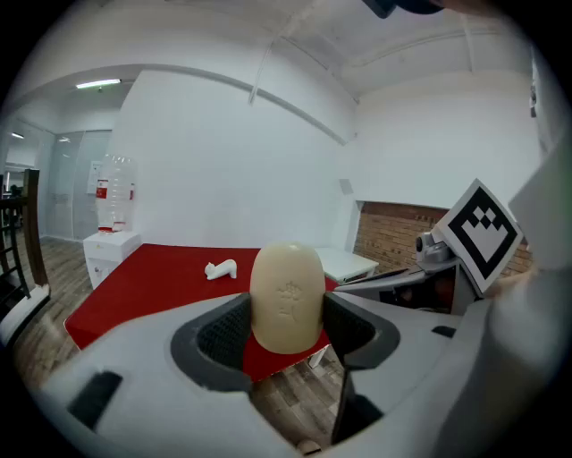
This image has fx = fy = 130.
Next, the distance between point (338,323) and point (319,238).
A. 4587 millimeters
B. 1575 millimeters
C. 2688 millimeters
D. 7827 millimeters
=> B
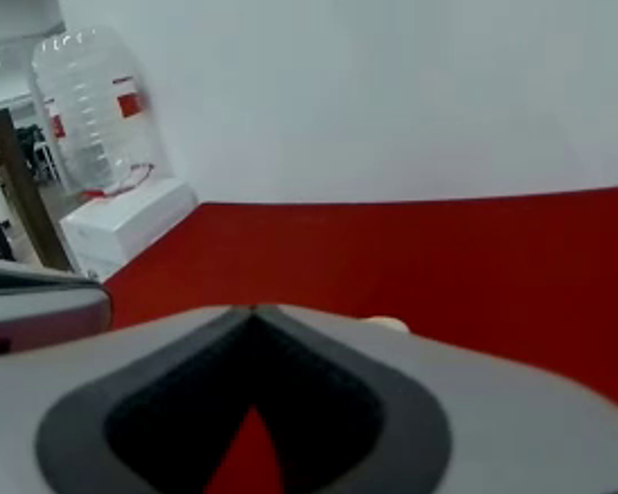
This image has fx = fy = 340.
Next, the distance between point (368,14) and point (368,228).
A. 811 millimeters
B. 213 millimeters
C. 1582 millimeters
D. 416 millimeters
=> D
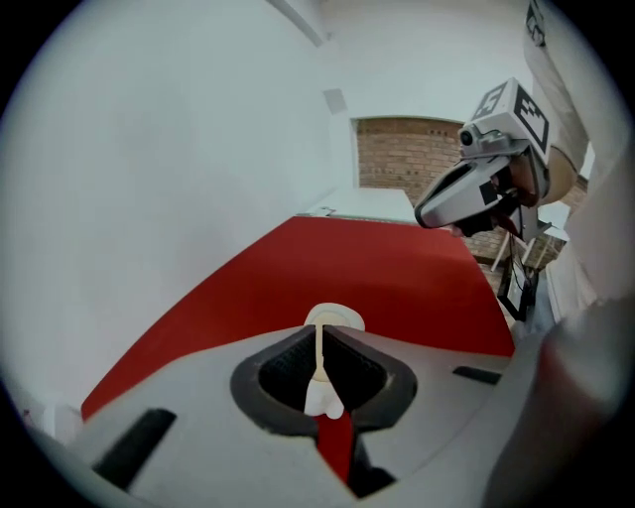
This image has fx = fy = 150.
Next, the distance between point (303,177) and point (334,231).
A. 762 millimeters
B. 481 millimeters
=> B
